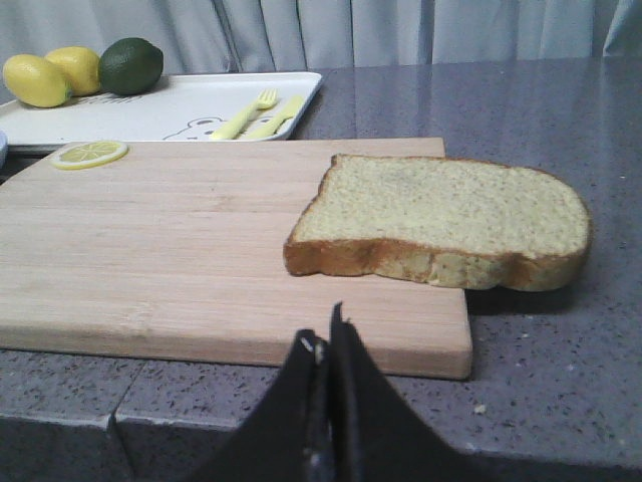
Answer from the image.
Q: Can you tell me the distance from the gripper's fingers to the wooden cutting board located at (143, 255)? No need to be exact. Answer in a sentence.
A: It measures 18 centimetres.
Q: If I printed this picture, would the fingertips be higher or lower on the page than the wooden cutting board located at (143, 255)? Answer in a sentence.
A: The fingertips are lower in the picture.
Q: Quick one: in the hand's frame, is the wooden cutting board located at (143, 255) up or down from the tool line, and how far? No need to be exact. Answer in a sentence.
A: Go 4 centimetres down.
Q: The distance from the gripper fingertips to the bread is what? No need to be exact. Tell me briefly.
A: 15 centimetres from the fingertips.
